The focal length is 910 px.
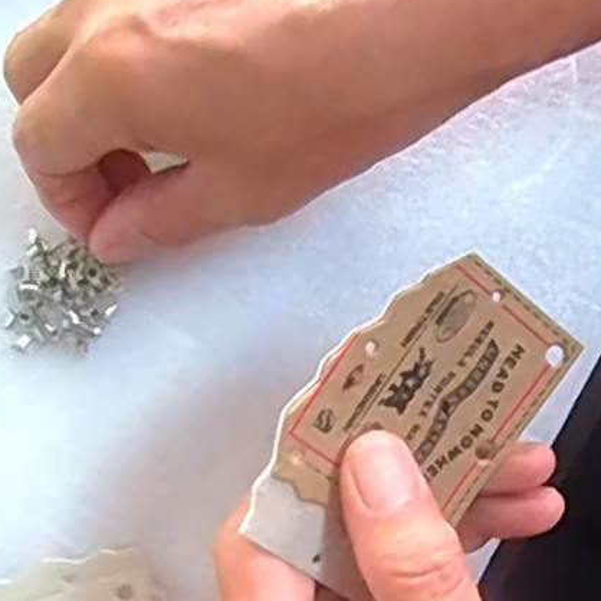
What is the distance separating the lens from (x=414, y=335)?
0.213m

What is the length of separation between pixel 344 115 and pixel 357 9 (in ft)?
0.077

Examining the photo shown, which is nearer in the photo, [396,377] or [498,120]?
[396,377]

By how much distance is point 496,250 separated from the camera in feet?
0.899

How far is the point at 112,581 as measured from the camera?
0.859 feet

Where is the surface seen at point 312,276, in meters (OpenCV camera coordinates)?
(0.004, -0.007, 0.278)

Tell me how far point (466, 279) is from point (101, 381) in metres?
0.124

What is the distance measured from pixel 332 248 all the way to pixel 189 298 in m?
0.047

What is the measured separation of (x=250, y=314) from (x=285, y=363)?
0.018 m

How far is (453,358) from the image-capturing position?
0.711 ft

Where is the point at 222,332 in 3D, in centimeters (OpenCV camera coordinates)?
(-2.4, 1.0, 27.8)

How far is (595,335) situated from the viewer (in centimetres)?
26.6

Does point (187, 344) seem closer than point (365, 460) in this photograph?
No

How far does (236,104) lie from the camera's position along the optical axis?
20.9 centimetres

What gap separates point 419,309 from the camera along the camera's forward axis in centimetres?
21.2

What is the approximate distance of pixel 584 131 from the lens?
10.89 inches

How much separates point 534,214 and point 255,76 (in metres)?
0.108

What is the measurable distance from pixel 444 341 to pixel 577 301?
0.072 metres

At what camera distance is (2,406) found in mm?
283

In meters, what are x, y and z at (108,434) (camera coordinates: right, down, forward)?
(-0.058, 0.041, 0.278)

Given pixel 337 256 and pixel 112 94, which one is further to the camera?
pixel 337 256
